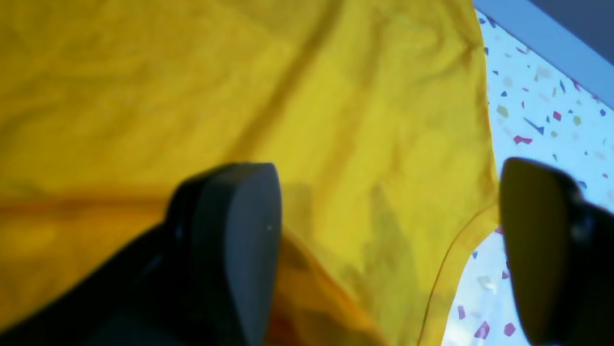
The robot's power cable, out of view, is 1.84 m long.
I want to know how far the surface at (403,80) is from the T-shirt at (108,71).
19.5 centimeters
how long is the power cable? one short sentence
The power cable is 1.84 m long.
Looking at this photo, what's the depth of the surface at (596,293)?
6.8 centimeters
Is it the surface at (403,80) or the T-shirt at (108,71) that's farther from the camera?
the surface at (403,80)
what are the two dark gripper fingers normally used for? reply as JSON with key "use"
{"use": "grasping and holding objects"}
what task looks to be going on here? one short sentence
The gripper seems to be handling a piece of yellow fabric, maybe to fold or straighten it.
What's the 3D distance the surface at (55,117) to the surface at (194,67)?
7.8 centimeters
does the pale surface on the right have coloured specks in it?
Yes, it's speckled.
